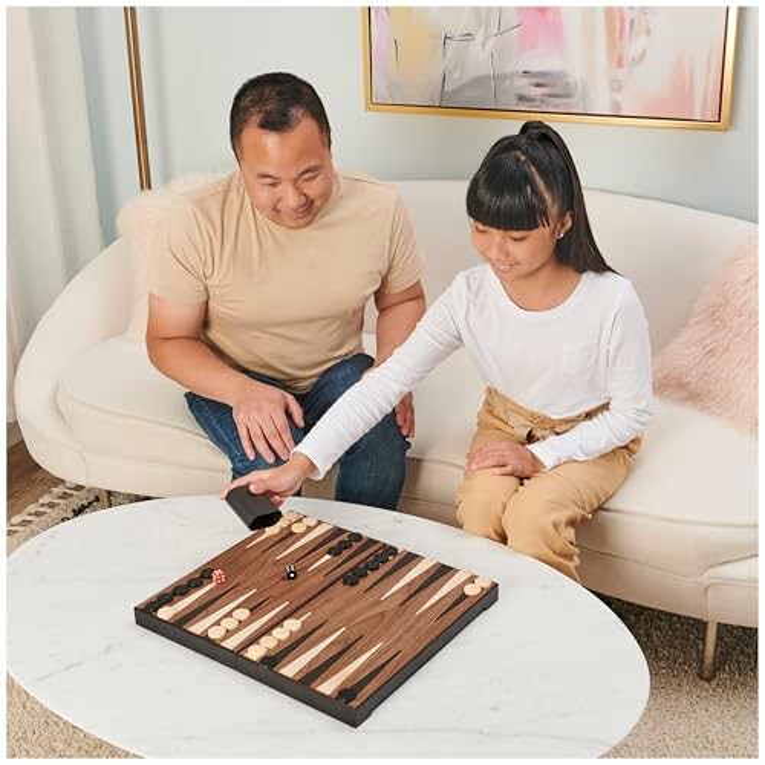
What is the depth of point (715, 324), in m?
2.35
